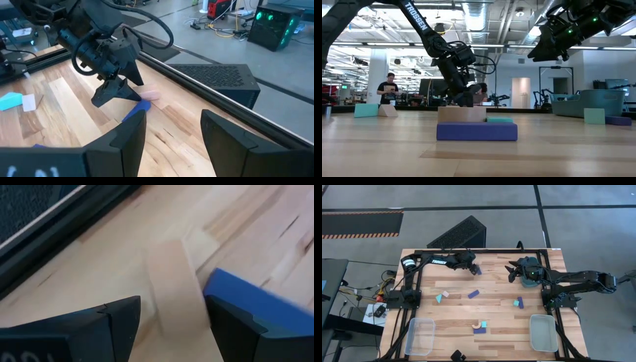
gap between jaw tips and the blue block at x=255, y=300, in centimeters? Digits only.
=> 5.6
